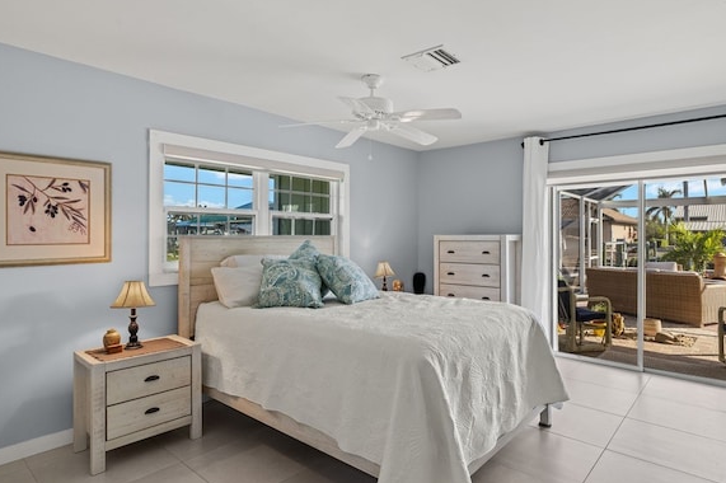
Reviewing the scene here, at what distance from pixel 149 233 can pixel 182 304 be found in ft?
1.96

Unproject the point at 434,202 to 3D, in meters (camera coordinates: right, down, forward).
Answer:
(0.97, -0.53, 5.79)

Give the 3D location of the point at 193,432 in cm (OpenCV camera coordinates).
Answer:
(-115, 131, 294)

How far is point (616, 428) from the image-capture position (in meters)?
2.99

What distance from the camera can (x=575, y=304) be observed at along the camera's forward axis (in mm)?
4769

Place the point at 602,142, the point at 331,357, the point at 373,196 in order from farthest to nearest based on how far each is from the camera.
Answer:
the point at 373,196 → the point at 602,142 → the point at 331,357

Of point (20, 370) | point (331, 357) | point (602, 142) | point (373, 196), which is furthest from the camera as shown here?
point (373, 196)

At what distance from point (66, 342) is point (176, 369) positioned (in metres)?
0.77

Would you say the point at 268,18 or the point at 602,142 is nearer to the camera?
the point at 268,18

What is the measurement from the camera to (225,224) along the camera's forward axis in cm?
387

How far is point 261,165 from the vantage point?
401cm

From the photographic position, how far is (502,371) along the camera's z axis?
243cm

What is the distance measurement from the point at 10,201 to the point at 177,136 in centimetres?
118

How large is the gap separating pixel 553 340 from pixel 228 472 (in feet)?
12.7

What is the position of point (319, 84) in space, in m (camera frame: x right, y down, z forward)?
(-0.33, -1.22, 3.32)

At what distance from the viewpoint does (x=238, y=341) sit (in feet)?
9.43

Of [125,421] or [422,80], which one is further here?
[422,80]

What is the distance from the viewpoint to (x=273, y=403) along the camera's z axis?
100 inches

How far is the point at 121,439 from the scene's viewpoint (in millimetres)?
2597

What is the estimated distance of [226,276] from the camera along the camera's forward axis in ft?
10.8

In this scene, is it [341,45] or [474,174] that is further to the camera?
[474,174]

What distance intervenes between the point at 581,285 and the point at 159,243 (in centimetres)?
431

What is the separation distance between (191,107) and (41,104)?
102 centimetres
